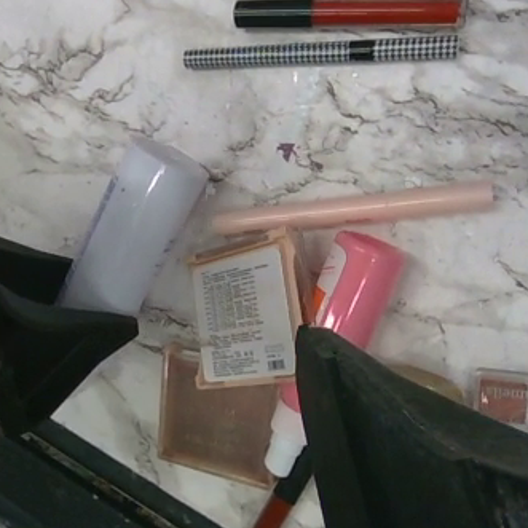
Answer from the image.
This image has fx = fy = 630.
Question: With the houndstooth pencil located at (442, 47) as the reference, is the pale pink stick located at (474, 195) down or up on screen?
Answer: Down

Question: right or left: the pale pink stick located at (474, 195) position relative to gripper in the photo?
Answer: Right

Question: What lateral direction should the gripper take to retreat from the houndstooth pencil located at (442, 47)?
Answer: Left

